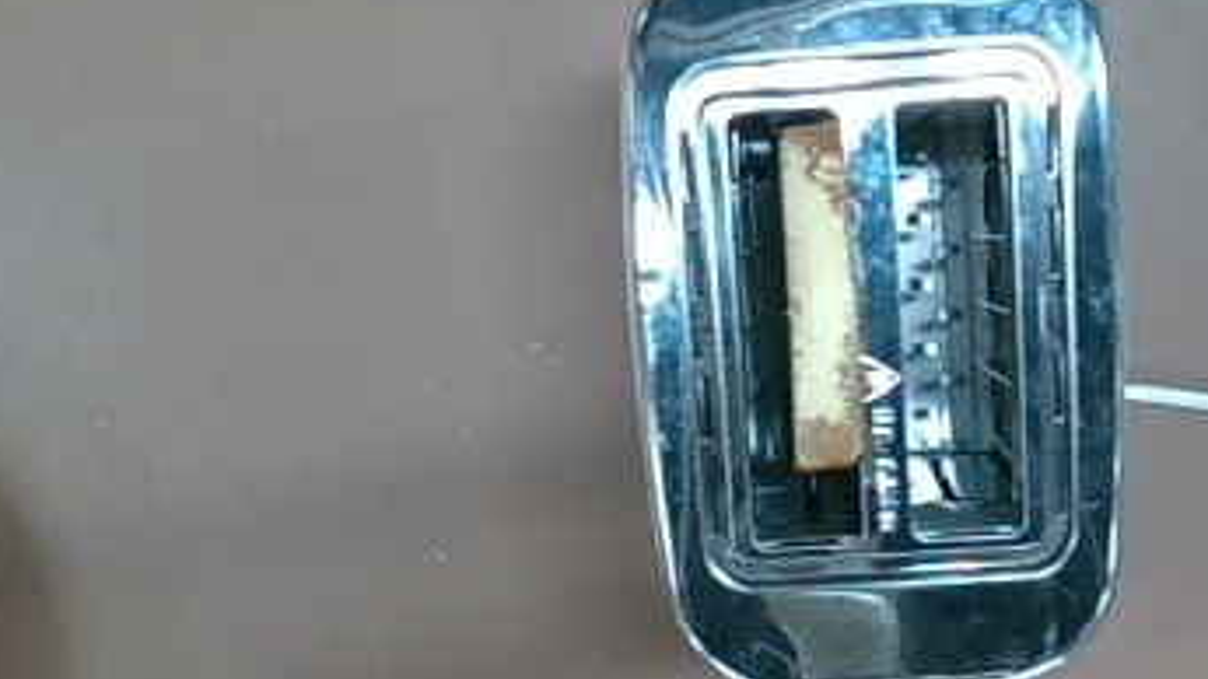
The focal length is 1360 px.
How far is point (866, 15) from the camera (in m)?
0.409
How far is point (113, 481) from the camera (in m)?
0.633
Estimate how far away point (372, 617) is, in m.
0.638
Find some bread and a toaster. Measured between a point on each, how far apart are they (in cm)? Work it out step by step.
Bread: at (821, 299), depth ≈ 42.7 cm
Toaster: at (877, 19), depth ≈ 40.9 cm
Offset across the image ≈ 8.4 cm
Depth offset = 42.7 - 40.9 = 1.8 cm
Distance = √(offset across the image² + depth offset²) = √(8.4² + 1.8²) = 8.6 cm
